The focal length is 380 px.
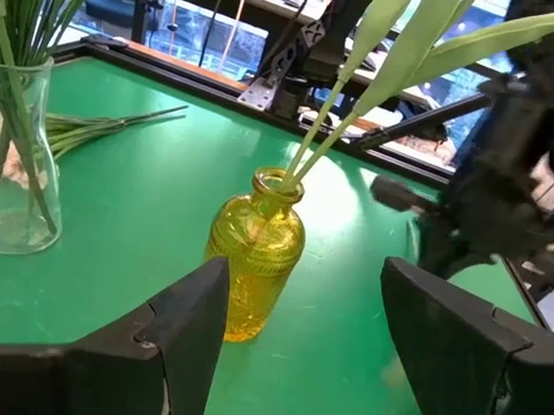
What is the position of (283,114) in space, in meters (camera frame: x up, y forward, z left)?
(0.159, 0.646, -0.010)

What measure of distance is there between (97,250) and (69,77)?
370 millimetres

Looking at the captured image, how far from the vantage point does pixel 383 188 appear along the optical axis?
349 millimetres

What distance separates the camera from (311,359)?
0.288 meters

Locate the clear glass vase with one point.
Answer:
(10, 150)

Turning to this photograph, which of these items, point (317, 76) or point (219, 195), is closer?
point (219, 195)

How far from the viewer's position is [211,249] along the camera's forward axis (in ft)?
0.800

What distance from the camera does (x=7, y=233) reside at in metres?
0.264

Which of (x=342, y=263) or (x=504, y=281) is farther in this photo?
(x=504, y=281)

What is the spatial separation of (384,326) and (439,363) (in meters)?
0.289

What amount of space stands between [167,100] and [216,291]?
561 mm

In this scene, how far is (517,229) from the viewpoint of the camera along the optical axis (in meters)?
0.291

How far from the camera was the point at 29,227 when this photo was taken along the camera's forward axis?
27.0 centimetres

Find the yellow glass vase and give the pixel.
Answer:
(257, 250)

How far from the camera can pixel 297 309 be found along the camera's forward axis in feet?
1.068

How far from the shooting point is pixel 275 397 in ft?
0.828

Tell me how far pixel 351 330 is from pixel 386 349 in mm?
33

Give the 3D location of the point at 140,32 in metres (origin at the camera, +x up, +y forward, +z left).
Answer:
(0.993, 2.090, 0.777)

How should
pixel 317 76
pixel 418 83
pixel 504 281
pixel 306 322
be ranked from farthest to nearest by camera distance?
pixel 317 76, pixel 504 281, pixel 306 322, pixel 418 83
